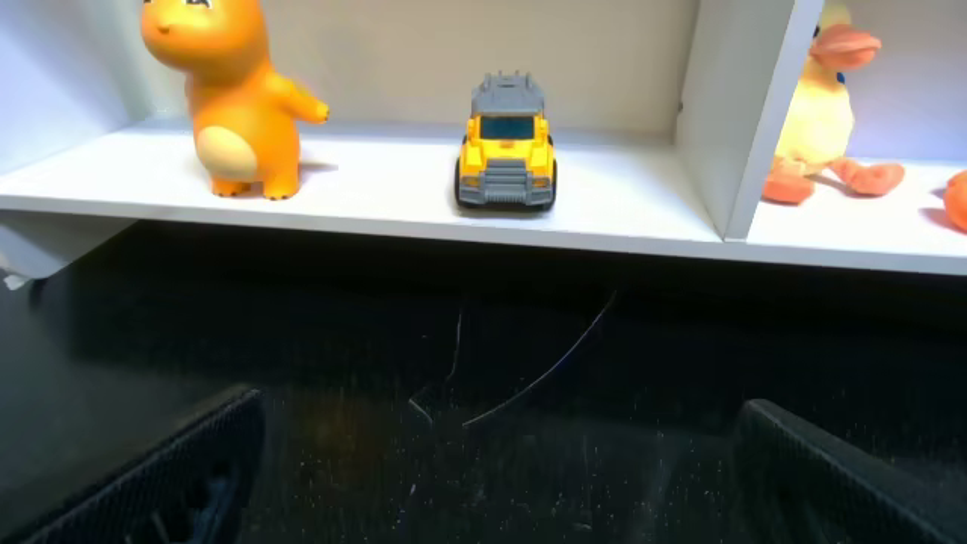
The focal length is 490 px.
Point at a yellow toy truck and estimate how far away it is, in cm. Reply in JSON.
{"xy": [506, 141], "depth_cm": 28.6}
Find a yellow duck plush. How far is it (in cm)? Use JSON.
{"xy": [824, 114], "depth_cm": 31.7}
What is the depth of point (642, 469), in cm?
25.8
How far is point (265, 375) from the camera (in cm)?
32.2
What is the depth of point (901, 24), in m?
0.34
